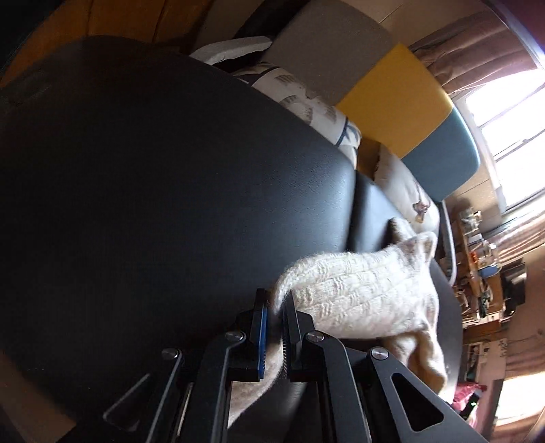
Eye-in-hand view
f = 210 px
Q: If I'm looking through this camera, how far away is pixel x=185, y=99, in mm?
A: Its depth is about 255 mm.
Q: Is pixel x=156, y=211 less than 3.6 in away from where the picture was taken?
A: nope
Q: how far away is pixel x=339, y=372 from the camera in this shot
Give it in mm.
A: The depth is 55 mm.
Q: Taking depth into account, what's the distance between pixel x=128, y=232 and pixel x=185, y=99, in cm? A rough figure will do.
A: Straight line: 23 cm.
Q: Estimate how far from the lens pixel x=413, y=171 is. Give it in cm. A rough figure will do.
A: Somewhere near 82 cm.
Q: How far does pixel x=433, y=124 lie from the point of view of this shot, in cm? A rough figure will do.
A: 62 cm, roughly.
